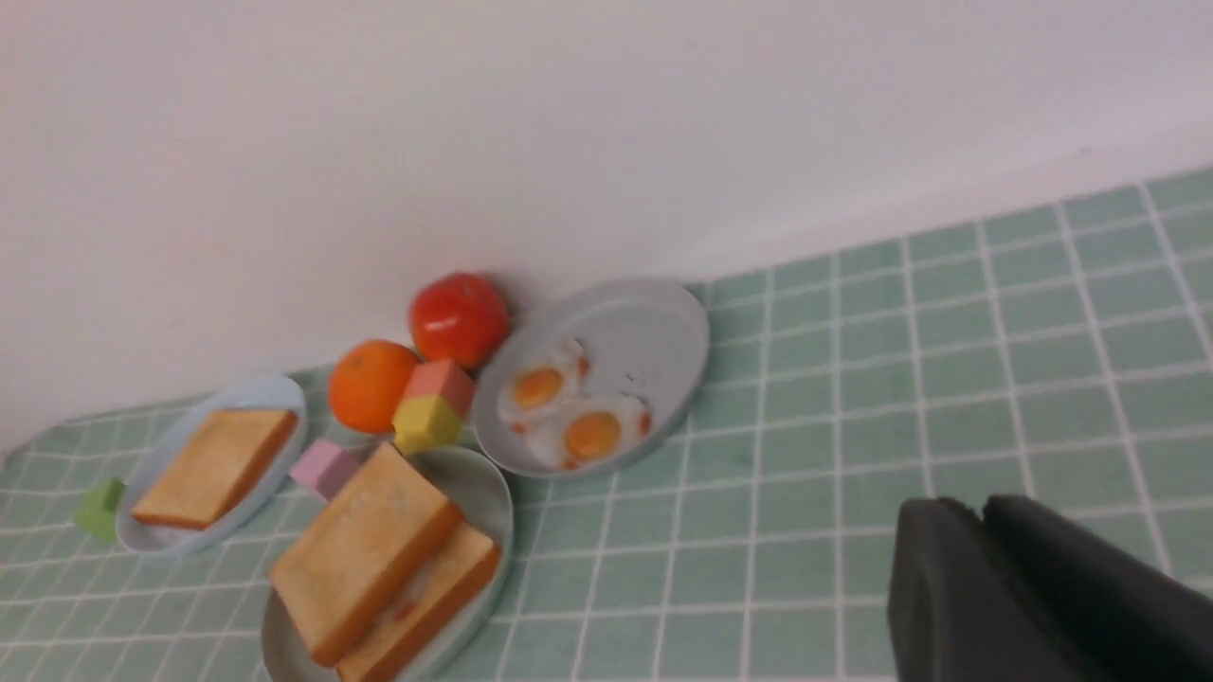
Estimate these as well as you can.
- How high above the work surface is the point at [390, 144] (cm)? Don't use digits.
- Seventeen centimetres.
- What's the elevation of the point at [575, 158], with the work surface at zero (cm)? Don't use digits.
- Twelve centimetres.
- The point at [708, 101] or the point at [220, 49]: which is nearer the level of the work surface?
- The point at [708, 101].
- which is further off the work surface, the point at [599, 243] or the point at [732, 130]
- The point at [732, 130].
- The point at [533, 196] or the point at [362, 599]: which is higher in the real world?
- The point at [533, 196].
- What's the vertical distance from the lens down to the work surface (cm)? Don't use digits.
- Forty centimetres.
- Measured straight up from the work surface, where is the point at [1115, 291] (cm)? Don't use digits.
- Zero centimetres.
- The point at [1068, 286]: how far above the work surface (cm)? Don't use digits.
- Zero centimetres.
